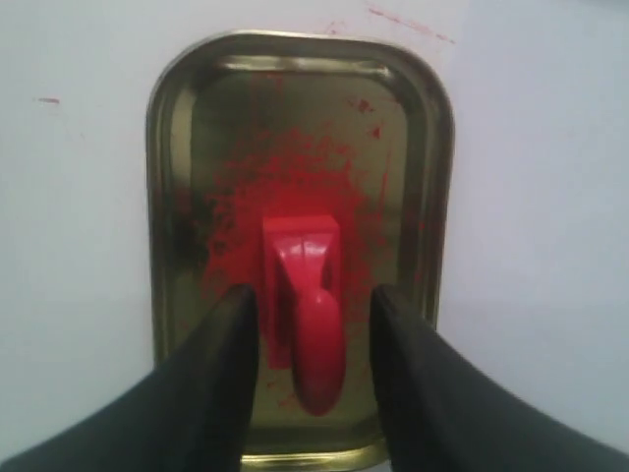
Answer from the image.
- estimated depth of point (282, 102): 14.5 centimeters
- range point (282, 102) to point (142, 297): 7.6 centimeters
- point (142, 297) distance from lens: 15.6 centimeters
- point (532, 202)–point (88, 59) distance: 14.6 centimeters
- distance camera to point (134, 301): 15.6 centimeters
- point (134, 301) / point (68, 250) distance: 2.5 centimeters
